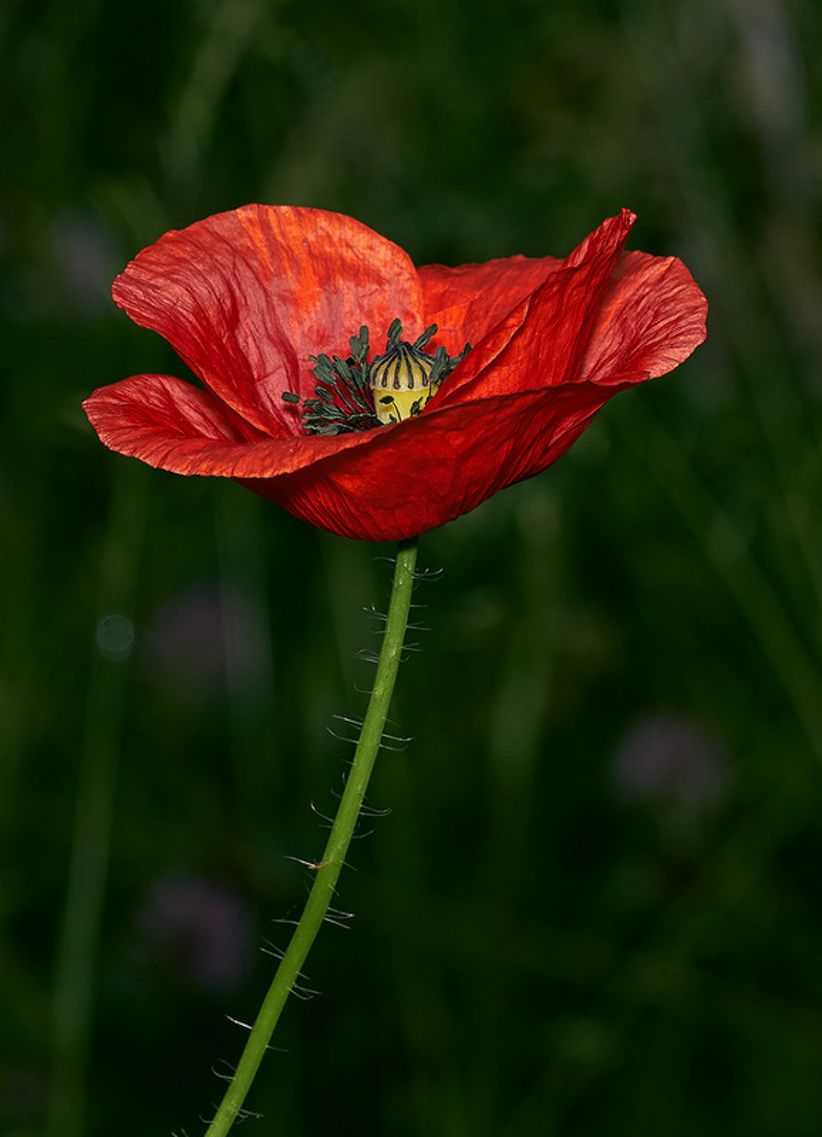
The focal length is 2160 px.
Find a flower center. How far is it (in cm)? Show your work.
Position in the image: (374, 383)
Edge pixels: (303, 412), (470, 346)
Apparent size = sqrt((470 - 303)^2 + (412 - 346)^2) = 180 px
Physical size ≈ 2.0 cm
Depth = focal length * physical size / apparent size = 2160 * 2.0 / 180 = 24.0 cm
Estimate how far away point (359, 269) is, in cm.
25.4
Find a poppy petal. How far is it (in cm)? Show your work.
Position in the image: (438, 464)
Edge pixels: (293, 512), (646, 375)
Apparent size = sqrt((646 - 293)^2 + (512 - 375)^2) = 379 px
Physical size ≈ 3.8 cm
Depth = focal length * physical size / apparent size = 2160 * 3.8 / 379 = 21.7 cm
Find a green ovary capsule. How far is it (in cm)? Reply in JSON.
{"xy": [403, 381], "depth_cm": 23.4}
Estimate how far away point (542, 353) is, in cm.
22.4
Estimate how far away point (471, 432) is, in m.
0.209
